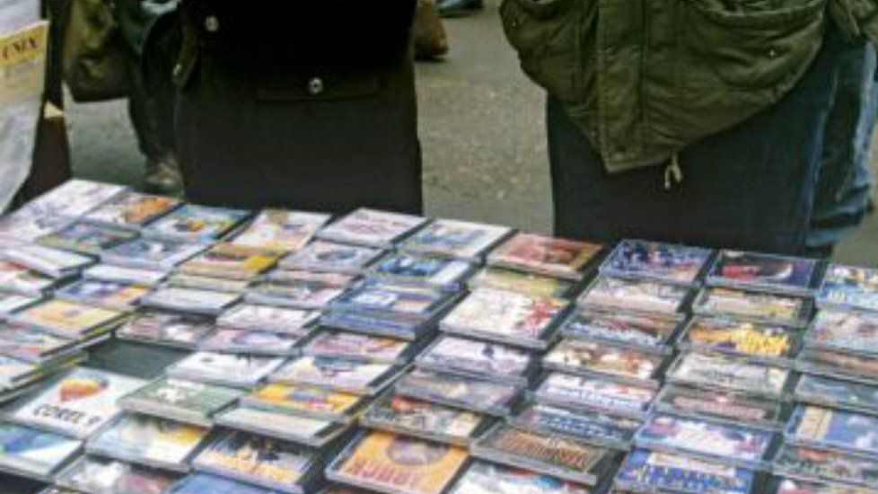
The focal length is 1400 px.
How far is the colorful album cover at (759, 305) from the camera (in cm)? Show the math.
Endpoints: (694, 300), (811, 313)
True size ≈ 12.9 cm
Size in the image = √((811 - 694)² + (313 - 300)²) = 118 px
Depth = focal length · true size / size in the image = 1400 · 12.9 / 118 = 153.1 cm
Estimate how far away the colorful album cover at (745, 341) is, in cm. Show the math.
Endpoints: (684, 332), (797, 350)
True size ≈ 11.9 cm
Size in the image = √((797 - 684)² + (350 - 332)²) = 114 px
Depth = focal length · true size / size in the image = 1400 · 11.9 / 114 = 146.1 cm
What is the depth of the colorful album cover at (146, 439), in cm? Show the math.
Endpoints: (86, 452), (207, 430)
True size ≈ 11.4 cm
Size in the image = √((207 - 86)² + (452 - 430)²) = 123 px
Depth = focal length · true size / size in the image = 1400 · 11.4 / 123 = 129.8 cm
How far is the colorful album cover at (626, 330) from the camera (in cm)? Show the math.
Endpoints: (565, 319), (675, 337)
True size ≈ 11.8 cm
Size in the image = √((675 - 565)² + (337 - 319)²) = 111 px
Depth = focal length · true size / size in the image = 1400 · 11.8 / 111 = 148.8 cm
